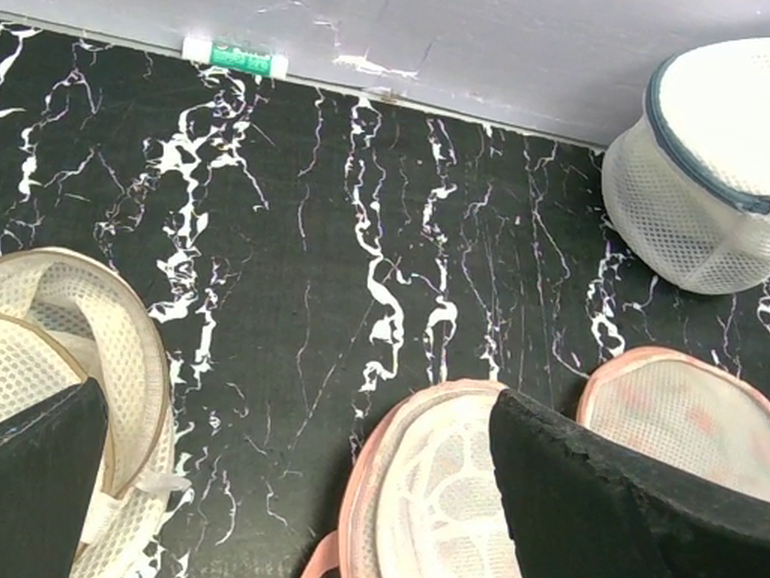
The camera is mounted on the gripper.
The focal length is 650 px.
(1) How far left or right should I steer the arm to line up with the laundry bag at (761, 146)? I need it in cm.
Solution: Right 29.5 cm.
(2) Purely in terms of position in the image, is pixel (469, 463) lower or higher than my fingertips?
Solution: Lower.
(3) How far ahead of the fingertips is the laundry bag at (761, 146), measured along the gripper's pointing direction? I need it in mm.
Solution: 271 mm.
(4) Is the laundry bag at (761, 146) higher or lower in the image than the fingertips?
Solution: Higher.
